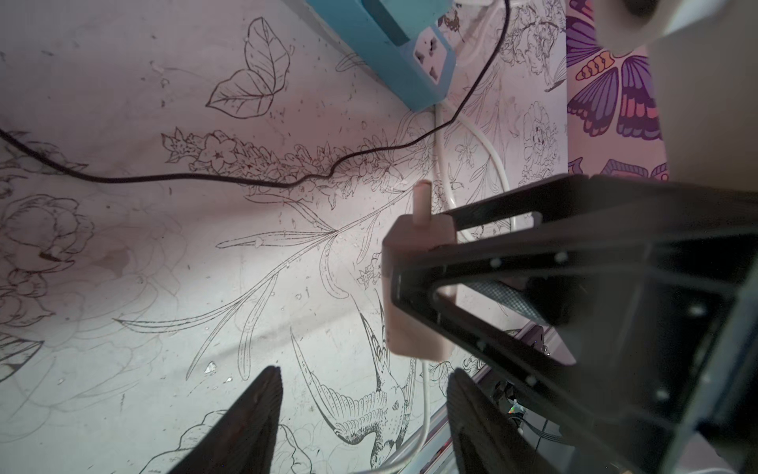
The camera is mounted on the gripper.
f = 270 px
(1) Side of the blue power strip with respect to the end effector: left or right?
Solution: Right.
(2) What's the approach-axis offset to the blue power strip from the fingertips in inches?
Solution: 7.0 in.
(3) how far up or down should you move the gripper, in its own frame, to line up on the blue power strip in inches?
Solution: Up by 4.1 in.
